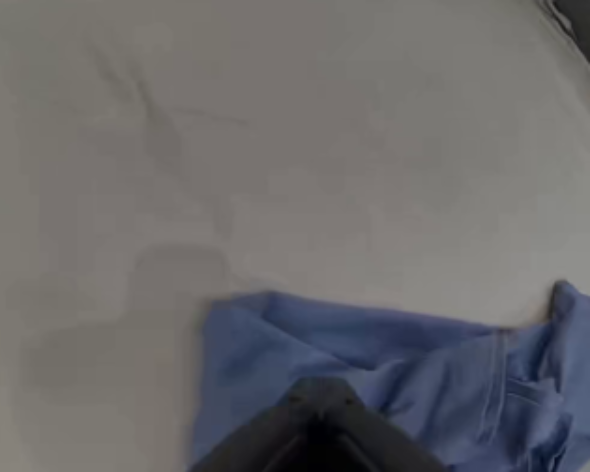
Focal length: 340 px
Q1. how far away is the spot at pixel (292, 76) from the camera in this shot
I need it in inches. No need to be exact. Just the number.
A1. 10

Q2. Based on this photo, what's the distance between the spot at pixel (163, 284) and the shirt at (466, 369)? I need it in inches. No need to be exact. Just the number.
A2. 7

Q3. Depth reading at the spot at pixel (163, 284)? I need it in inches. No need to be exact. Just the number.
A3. 7

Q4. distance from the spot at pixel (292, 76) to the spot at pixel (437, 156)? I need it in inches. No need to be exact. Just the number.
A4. 5

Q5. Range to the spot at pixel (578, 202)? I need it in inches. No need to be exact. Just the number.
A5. 12

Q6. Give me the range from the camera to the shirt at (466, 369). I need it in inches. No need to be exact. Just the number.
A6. 7

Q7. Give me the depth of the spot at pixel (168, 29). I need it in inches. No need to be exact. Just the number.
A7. 10

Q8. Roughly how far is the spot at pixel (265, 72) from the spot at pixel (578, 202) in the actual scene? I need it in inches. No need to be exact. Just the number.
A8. 15

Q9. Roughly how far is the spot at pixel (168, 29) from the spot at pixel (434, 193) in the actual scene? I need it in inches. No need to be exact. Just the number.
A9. 10

